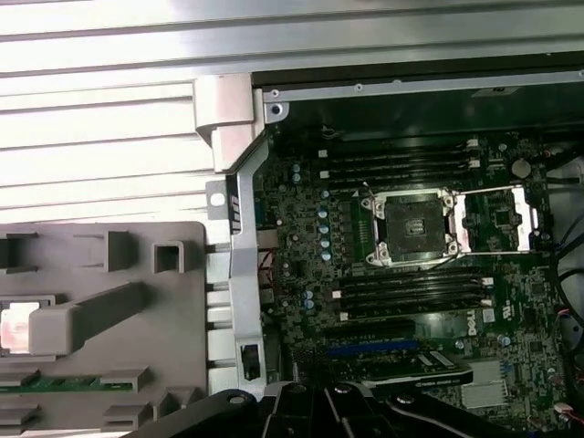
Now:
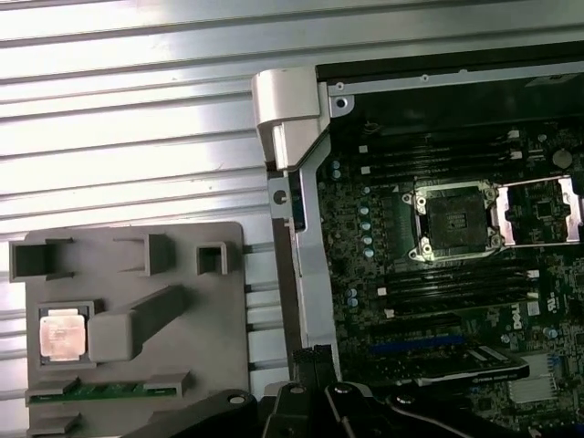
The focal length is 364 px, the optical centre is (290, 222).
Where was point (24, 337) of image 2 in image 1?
out of view
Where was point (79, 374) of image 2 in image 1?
[40, 367]
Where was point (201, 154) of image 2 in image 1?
[166, 154]
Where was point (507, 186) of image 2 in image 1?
[465, 194]
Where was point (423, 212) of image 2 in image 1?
[382, 217]
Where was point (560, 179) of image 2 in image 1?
[513, 188]
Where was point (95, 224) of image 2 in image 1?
[60, 220]
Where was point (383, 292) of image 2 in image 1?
[338, 295]
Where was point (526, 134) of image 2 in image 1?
[487, 143]
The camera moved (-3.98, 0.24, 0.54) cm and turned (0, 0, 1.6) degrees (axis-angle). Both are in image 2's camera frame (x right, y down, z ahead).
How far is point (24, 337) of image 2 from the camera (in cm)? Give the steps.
In image 1: out of view, so can't triangulate
Depth by eye: about 36.5 cm
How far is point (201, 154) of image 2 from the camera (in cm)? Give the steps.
In image 1: (166, 154)
Lens distortion: small
With the camera's turn undone = (166, 154) rotated by (0, 0, -1.6) degrees = (164, 157)
Shift in x = 164 - 201 = -37 px
Pixels from centre = 164 - 290 = -126 px
Depth = (focal length * move right - pixels from centre * move ahead) / shift = (364 * (-3.98) - (-126) * 0.54) / (-37) = (-1448.72 - (-68.04)) / (-37) = -1380.68 / (-37) = 37.3 cm
